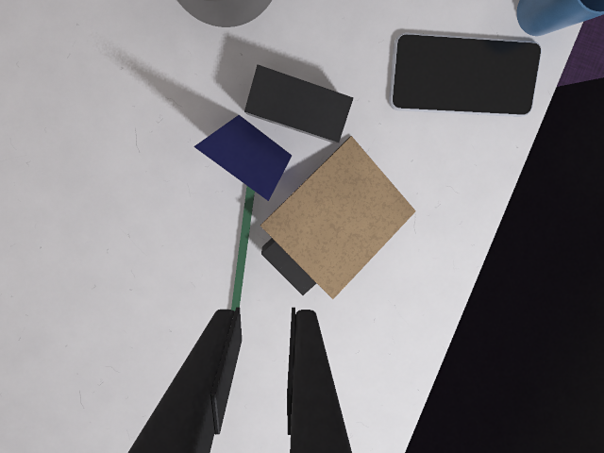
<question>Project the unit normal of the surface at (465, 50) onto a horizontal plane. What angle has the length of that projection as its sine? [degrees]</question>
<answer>approximately 0 deg</answer>
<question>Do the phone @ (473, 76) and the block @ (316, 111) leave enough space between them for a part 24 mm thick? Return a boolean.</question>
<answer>true</answer>
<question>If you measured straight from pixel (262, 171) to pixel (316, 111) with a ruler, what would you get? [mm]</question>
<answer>approximately 82 mm</answer>
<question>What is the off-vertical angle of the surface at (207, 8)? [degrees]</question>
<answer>approximately 0 deg</answer>
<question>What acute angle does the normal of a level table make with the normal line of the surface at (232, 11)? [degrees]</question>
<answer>approximately 90 deg</answer>
